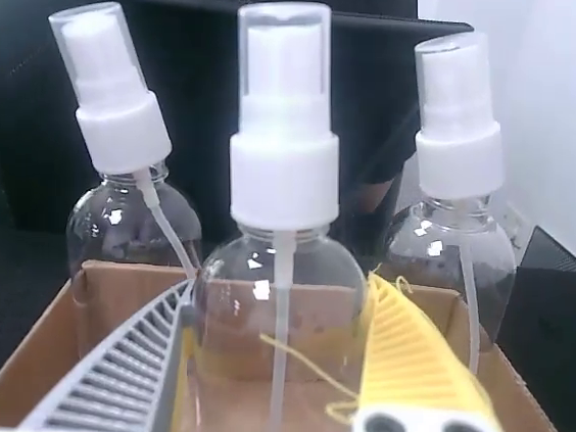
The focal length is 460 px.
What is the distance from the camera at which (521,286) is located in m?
0.303

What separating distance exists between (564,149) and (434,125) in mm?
1193

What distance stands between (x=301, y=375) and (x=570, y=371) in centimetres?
19.1

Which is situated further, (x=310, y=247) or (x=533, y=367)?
(x=533, y=367)

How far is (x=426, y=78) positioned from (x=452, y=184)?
31 millimetres

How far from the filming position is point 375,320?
10.7 centimetres

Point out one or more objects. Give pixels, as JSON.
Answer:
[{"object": "cardboard box", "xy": [42, 345]}]

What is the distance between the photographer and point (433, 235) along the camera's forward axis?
15.1 centimetres

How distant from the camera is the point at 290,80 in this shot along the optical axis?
0.091 m

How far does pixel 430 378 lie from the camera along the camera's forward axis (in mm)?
89

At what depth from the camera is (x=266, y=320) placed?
10.2cm

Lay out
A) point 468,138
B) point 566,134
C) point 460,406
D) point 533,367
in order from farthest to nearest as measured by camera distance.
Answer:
point 566,134
point 533,367
point 468,138
point 460,406

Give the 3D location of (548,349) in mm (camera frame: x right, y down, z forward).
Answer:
(135, 69, 250)

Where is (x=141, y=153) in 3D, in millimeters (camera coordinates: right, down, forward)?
(-43, -18, 132)

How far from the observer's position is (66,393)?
8.0cm

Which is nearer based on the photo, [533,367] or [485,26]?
[533,367]

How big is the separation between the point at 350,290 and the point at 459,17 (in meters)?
1.515

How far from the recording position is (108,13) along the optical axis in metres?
0.121
